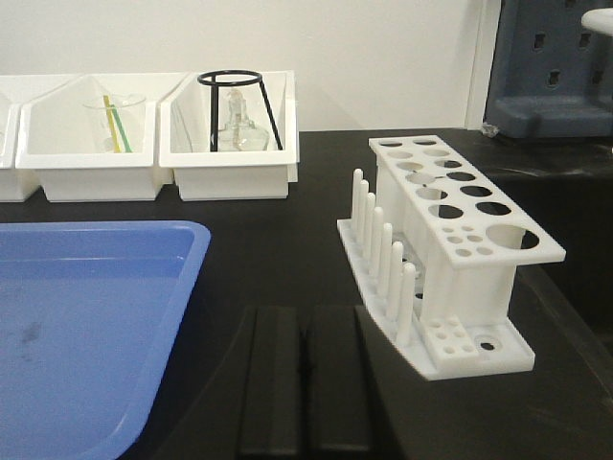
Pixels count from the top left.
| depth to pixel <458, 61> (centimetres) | 77.2 |
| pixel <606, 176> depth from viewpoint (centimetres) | 63.2 |
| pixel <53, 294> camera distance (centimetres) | 41.4 |
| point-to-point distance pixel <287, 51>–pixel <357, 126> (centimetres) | 17.2 |
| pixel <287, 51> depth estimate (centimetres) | 76.2 |
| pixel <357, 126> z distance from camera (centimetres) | 82.0 |
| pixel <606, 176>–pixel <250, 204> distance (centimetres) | 47.2 |
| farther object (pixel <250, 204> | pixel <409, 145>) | pixel <250, 204> |
